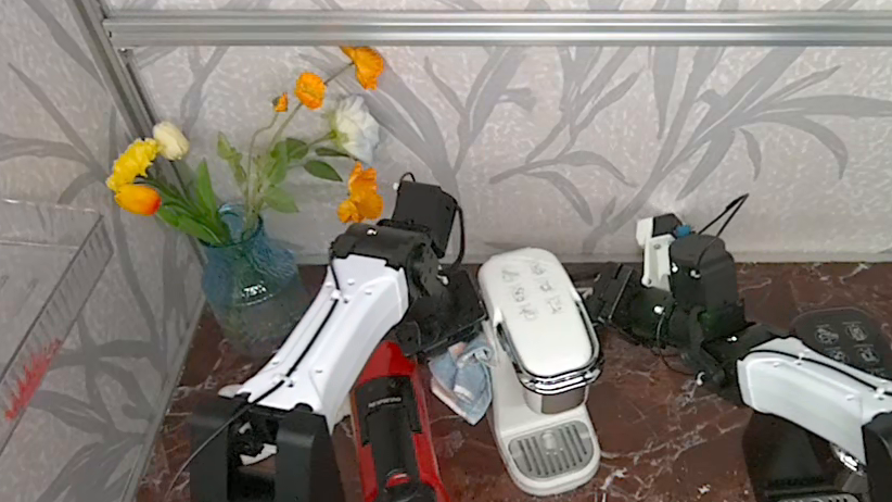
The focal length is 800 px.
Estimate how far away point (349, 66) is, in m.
1.007
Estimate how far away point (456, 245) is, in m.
1.263
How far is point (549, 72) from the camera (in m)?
1.036
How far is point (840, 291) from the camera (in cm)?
120.3
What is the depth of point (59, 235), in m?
0.906
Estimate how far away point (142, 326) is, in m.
1.102
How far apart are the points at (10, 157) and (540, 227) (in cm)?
67.8
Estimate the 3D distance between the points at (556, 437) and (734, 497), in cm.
23.2
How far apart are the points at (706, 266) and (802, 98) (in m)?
0.436
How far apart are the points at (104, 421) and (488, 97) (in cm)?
64.1
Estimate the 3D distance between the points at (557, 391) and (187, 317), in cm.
69.9
